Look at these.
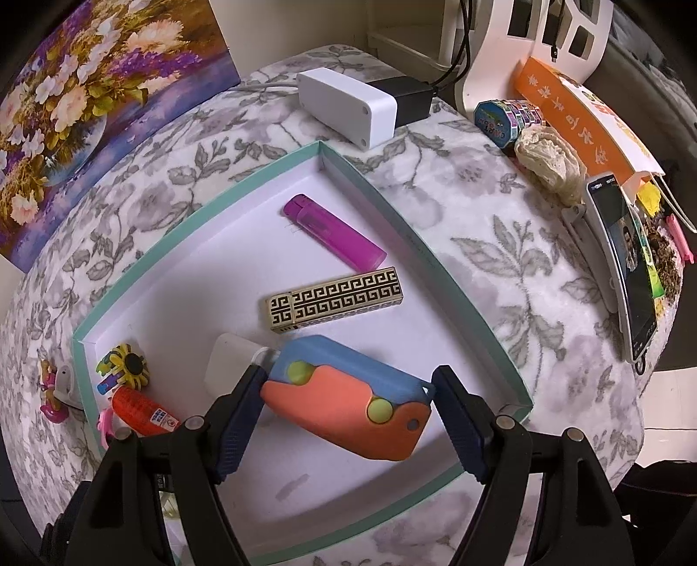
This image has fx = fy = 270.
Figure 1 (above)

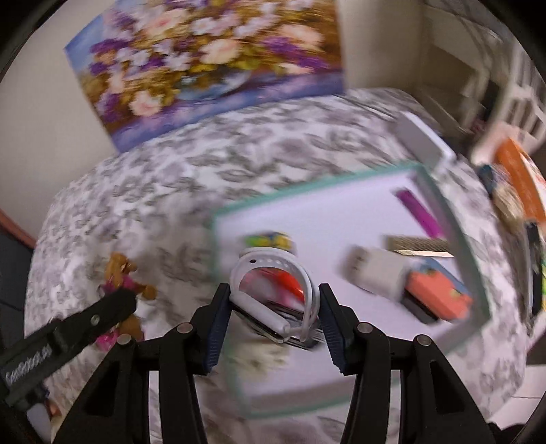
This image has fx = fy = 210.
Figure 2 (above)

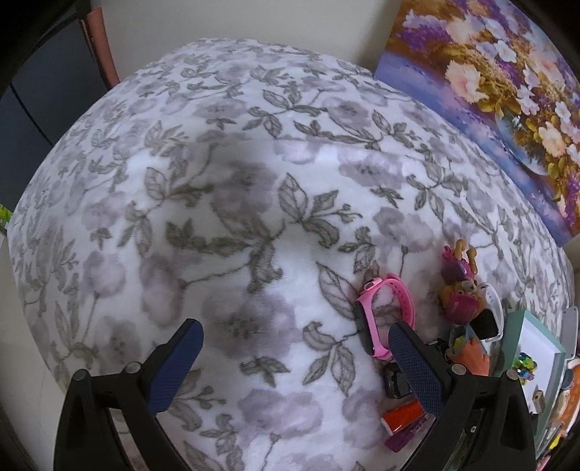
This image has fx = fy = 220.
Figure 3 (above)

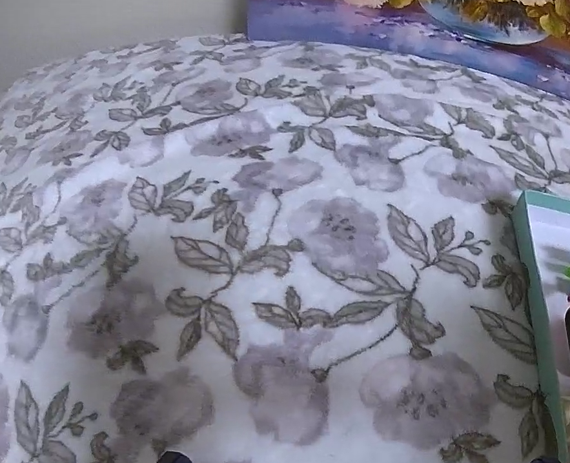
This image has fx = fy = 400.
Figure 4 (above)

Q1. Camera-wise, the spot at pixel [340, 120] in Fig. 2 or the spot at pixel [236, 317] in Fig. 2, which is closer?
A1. spot at pixel [236, 317] in Fig. 2

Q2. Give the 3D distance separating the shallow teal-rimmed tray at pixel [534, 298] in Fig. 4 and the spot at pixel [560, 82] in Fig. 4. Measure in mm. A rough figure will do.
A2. 388

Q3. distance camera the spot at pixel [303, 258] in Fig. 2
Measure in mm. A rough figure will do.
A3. 227

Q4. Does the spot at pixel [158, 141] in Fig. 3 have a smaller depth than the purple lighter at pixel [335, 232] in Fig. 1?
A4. No.

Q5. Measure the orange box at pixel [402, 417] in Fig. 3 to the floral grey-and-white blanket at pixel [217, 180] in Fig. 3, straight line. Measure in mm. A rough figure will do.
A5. 262

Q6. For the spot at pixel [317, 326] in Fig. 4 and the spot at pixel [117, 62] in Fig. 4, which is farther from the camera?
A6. spot at pixel [117, 62] in Fig. 4

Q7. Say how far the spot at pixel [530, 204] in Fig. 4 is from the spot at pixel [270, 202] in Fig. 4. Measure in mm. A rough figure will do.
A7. 199

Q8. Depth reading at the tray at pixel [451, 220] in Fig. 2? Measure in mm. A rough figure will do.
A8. 190

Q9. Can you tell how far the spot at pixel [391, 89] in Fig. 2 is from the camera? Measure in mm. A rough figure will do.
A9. 365

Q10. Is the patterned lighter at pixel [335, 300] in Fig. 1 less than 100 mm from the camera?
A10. No.

